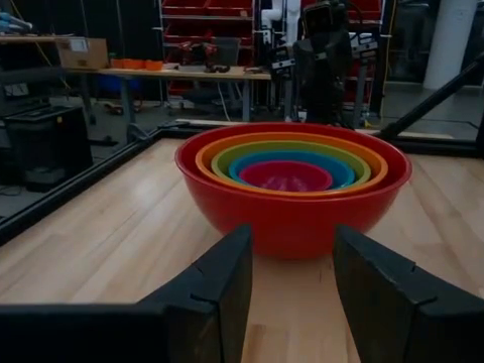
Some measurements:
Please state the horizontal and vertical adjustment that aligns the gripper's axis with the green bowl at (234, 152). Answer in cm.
left 5.9 cm and down 5.6 cm
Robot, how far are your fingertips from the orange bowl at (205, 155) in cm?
~31.1 cm
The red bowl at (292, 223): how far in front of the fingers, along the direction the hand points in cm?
~15.9 cm
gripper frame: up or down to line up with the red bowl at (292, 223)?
down
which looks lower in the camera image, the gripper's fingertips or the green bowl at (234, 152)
the gripper's fingertips
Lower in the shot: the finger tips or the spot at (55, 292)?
the spot at (55, 292)
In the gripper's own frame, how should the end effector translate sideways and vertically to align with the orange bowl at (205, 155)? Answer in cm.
left 9.1 cm and down 4.9 cm
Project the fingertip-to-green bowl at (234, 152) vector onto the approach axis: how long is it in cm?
~33.6 cm
